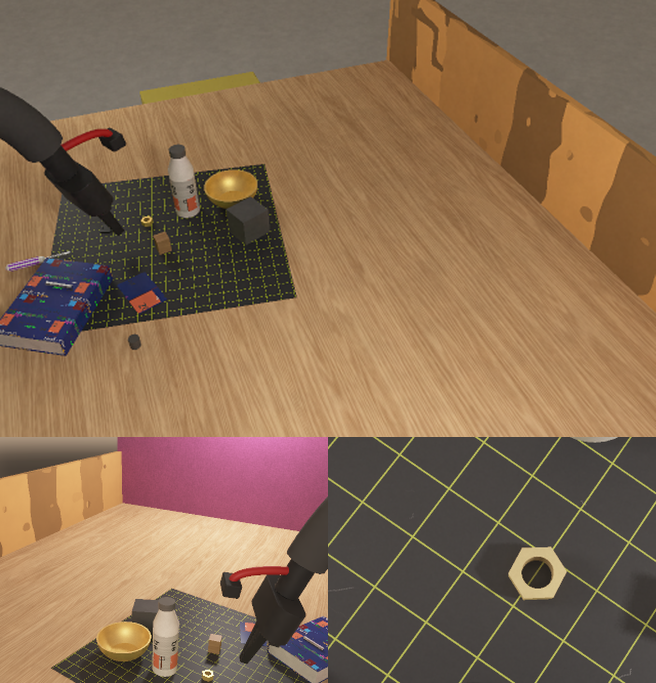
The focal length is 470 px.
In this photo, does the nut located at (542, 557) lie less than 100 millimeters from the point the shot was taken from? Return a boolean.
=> False
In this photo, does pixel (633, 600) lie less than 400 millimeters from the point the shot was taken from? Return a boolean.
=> True
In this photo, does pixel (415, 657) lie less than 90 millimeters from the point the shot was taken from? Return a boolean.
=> False
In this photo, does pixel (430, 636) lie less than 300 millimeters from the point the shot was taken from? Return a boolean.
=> True
